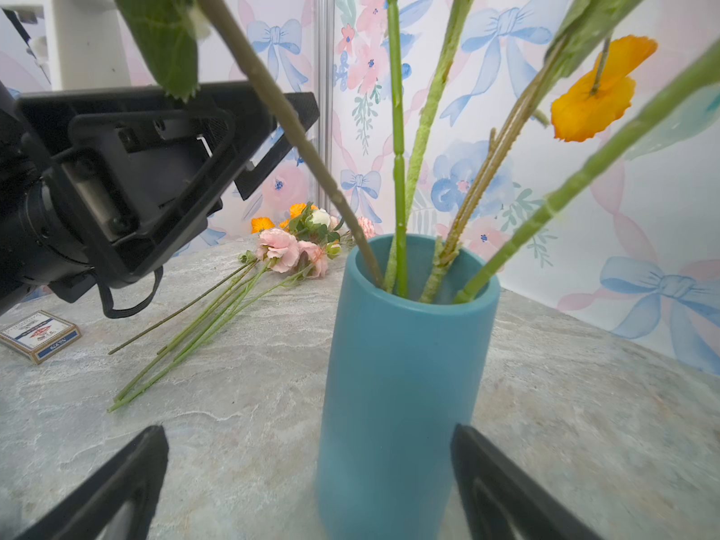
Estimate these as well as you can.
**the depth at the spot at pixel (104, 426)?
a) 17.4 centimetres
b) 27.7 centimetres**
b

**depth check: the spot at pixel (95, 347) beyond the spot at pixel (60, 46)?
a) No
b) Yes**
b

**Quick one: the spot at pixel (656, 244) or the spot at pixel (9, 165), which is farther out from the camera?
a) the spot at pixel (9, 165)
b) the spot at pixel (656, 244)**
b

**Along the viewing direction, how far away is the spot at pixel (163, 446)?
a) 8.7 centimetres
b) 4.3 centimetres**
a

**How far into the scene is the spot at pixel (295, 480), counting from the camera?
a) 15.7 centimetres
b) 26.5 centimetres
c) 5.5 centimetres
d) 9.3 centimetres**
b

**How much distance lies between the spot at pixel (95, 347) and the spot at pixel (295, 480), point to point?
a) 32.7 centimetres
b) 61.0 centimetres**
a

